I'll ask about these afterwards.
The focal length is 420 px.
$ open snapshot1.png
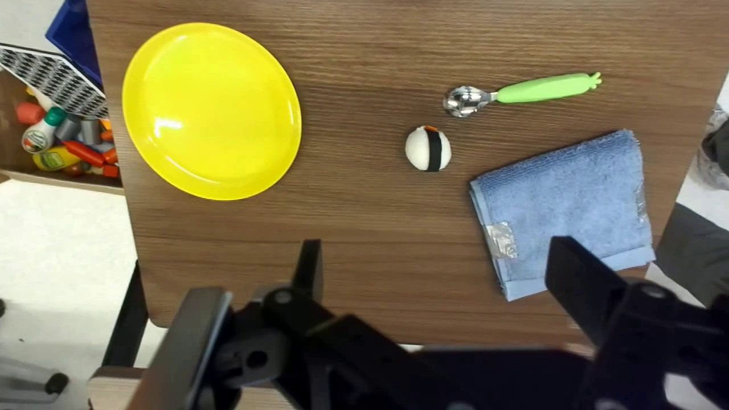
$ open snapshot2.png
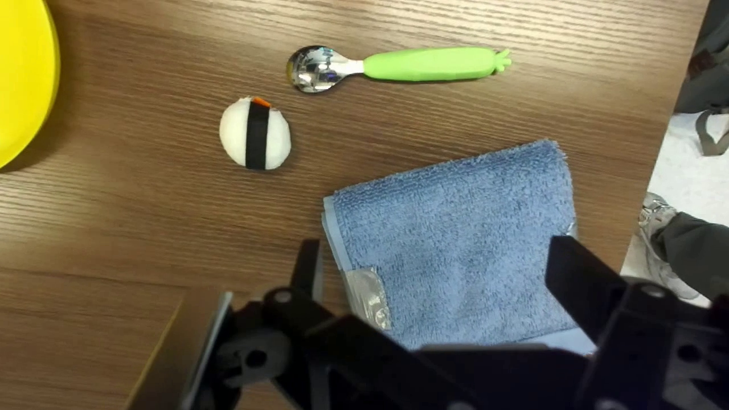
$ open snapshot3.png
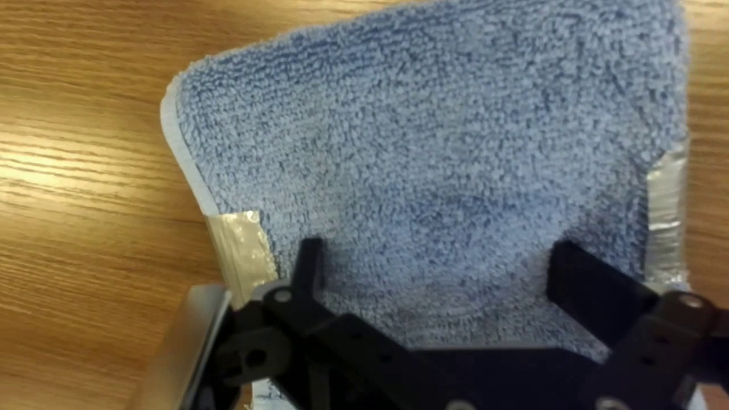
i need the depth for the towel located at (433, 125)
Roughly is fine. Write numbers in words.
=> Fourteen centimetres.
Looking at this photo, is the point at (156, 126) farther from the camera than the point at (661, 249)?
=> Yes.
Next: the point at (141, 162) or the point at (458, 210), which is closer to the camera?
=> The point at (458, 210).
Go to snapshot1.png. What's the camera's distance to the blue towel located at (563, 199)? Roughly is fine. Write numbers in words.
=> Forty-six centimetres.
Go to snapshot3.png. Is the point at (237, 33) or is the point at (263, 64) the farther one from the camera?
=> The point at (237, 33).
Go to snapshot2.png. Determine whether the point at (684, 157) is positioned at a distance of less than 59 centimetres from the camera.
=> No.
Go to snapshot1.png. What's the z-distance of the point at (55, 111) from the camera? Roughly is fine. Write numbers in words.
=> One hundred eleven centimetres.
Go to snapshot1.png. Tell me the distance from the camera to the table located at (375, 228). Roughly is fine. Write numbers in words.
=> Fifty-one centimetres.
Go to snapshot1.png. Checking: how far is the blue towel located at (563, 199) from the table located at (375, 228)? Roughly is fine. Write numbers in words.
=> Twenty-one centimetres.
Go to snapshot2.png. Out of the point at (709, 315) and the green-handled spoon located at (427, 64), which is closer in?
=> The point at (709, 315).
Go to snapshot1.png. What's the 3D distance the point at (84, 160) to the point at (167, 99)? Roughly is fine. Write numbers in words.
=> Ninety-three centimetres.
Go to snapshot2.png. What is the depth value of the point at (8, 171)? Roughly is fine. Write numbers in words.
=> Thirty-one centimetres.
